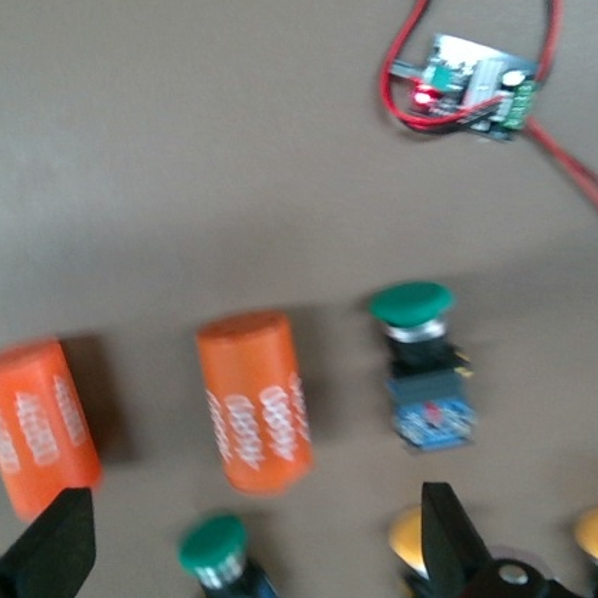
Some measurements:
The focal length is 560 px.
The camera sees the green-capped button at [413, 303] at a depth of 259 mm.
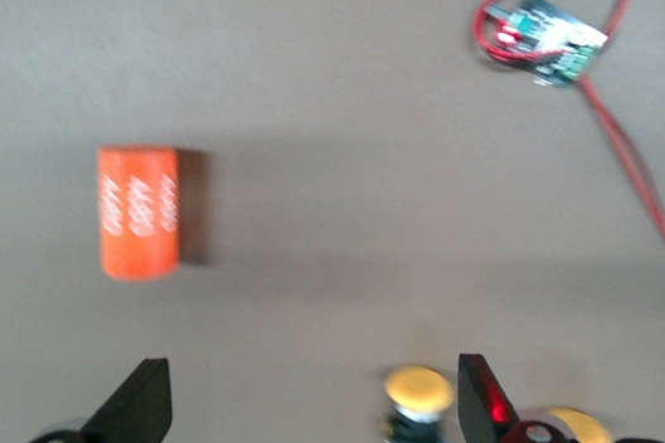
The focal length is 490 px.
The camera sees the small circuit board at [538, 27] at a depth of 274 mm.
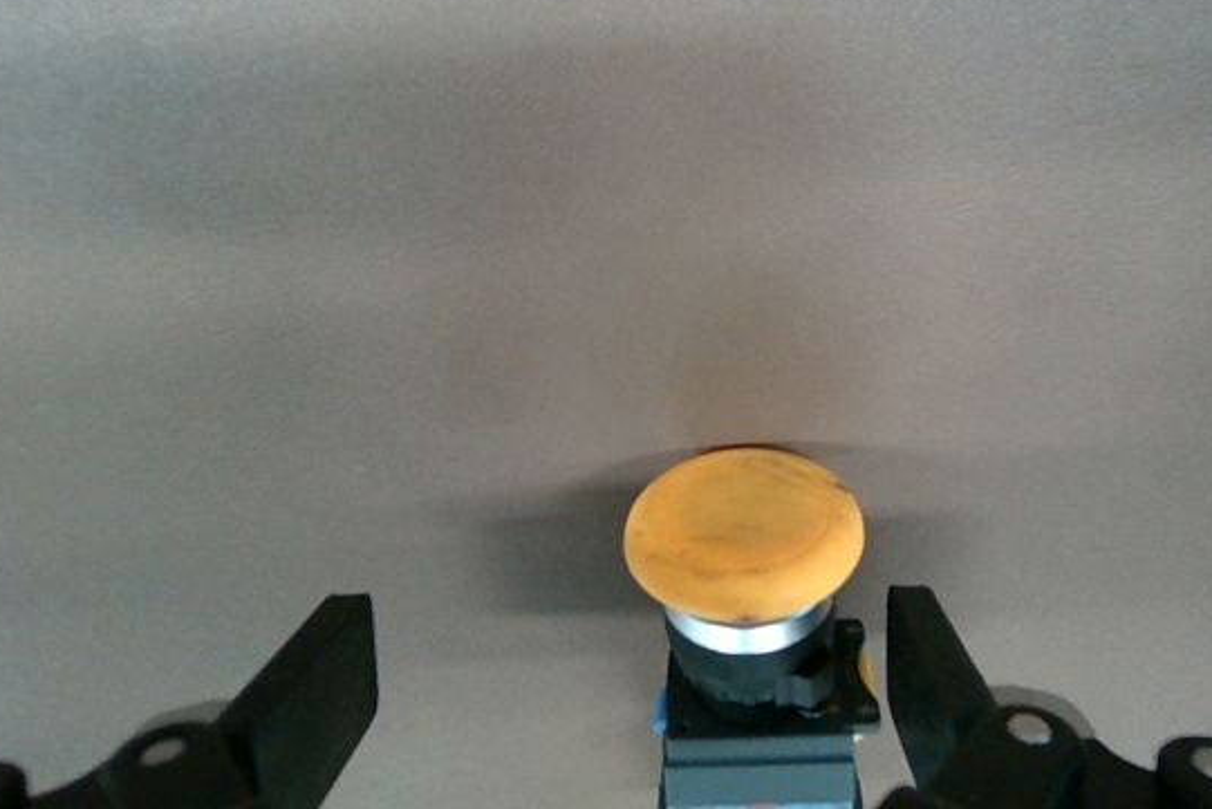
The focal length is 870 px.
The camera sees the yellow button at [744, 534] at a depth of 138 mm.
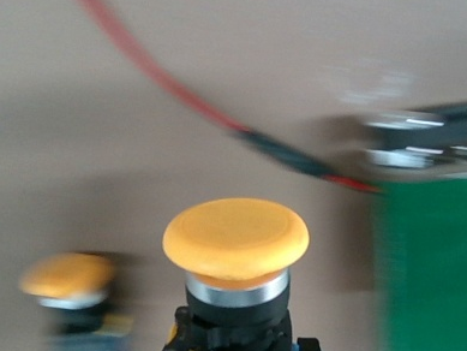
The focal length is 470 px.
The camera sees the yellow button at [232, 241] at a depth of 117 mm.
